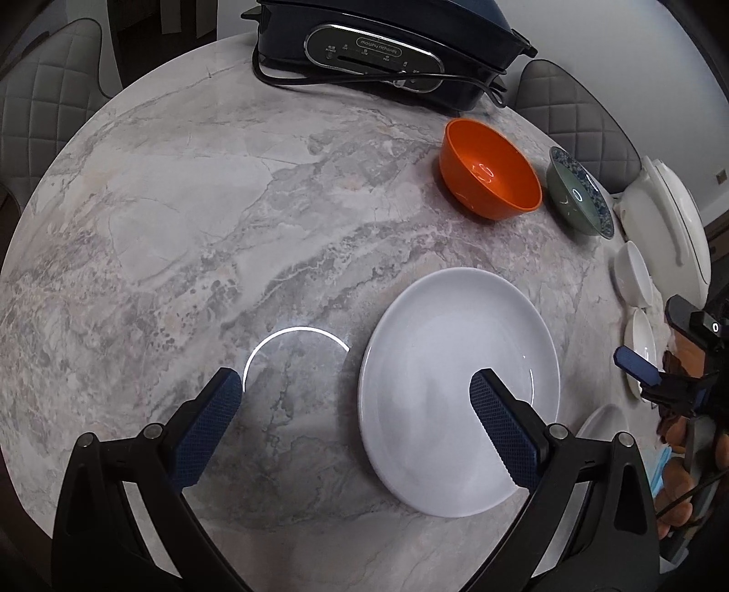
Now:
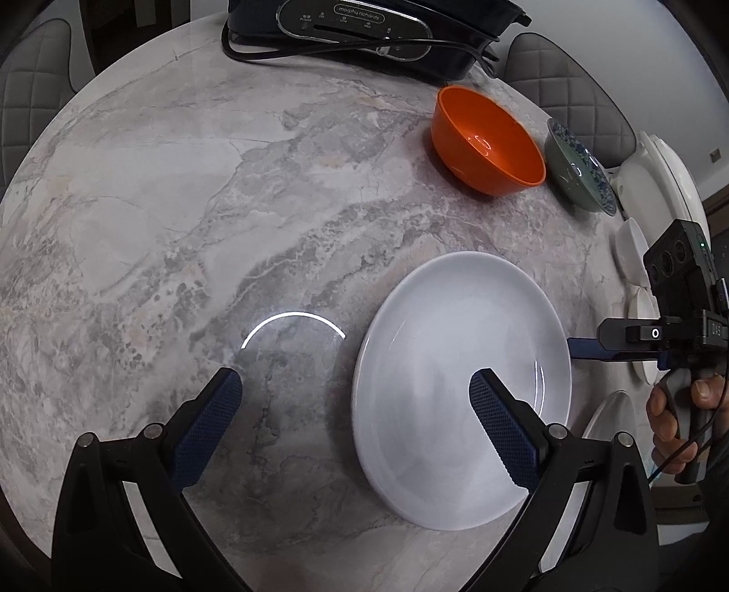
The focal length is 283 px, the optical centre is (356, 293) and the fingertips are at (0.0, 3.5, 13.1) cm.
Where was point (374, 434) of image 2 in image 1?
[377, 423]
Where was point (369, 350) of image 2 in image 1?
[374, 349]
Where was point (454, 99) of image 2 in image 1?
[460, 131]
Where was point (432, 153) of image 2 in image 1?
[439, 179]
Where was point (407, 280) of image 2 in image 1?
[410, 290]
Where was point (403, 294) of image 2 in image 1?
[406, 302]
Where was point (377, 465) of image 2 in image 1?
[380, 451]
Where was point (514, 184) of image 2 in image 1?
[511, 209]
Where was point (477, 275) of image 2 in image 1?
[474, 289]
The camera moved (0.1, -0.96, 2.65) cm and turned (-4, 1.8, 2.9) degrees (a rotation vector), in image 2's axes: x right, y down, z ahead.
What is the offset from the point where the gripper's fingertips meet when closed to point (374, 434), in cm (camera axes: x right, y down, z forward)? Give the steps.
Same point in image 1: (377, 423)
Lens distortion: too large to triangulate
Depth by eye: about 14.1 cm
Right of the camera: about 1.0 cm
Down from the camera: about 7.7 cm
From the fingertips = (right, down, depth) - fingertips = (1.0, 7.7, 14.1) - (0.0, 3.5, 13.1) = (1.0, 4.2, 1.0) cm
Is that point where the fingertips would close? no
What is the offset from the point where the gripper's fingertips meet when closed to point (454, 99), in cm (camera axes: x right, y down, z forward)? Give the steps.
Same point in image 1: (460, 131)
Lens distortion: too large to triangulate
Depth by eye: about 19.5 cm
Right of the camera: about 8.7 cm
Down from the camera: about -17.1 cm
From the fingertips = (right, down, depth) - fingertips = (8.7, -17.1, 19.5) - (0.0, 3.5, 13.1) = (8.7, -20.6, 6.4) cm
Is that point where the fingertips would close? no
